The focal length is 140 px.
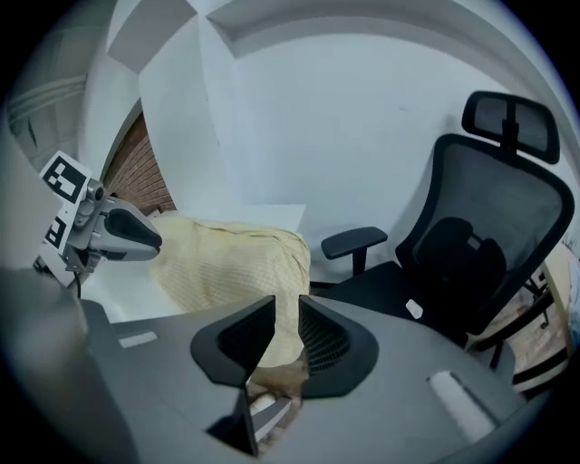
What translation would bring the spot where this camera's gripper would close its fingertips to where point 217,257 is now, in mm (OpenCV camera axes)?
(-129, 3, 129)

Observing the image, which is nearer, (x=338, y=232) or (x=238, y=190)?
(x=238, y=190)

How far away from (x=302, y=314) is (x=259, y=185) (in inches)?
23.22

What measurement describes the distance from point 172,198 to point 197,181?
0.824 ft

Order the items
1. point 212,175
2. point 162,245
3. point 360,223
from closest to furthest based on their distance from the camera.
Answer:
1. point 162,245
2. point 212,175
3. point 360,223

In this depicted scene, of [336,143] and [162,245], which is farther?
[336,143]

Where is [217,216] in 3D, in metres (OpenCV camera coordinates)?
(-0.239, -0.040, 0.424)

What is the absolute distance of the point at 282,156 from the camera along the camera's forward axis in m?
0.50

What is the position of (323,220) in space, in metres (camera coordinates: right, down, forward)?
(0.157, -0.036, 0.629)

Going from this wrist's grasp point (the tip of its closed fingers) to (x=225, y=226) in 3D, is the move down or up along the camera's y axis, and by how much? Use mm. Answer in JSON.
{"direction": "up", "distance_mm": 58}

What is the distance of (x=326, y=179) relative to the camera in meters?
0.52

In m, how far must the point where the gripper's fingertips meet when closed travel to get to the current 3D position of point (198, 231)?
0.34

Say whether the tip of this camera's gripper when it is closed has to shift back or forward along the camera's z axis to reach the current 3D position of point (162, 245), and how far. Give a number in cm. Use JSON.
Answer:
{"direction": "forward", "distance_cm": 20.4}

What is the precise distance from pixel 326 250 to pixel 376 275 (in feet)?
0.95

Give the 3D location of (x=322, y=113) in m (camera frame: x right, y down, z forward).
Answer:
(0.112, -0.395, 0.382)

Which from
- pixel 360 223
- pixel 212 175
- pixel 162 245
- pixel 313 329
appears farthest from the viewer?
pixel 360 223

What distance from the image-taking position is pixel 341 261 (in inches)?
27.89

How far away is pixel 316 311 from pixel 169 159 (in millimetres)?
700

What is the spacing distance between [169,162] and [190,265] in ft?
1.69

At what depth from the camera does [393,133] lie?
35.2 cm

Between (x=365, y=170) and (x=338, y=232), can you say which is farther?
(x=338, y=232)

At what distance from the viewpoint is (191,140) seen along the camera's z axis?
355mm

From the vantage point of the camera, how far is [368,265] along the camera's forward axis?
2.306 feet

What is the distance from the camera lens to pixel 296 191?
580 mm

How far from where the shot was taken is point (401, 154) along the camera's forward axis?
382 mm

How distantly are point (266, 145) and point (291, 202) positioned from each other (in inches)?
10.47

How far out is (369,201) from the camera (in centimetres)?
52.1
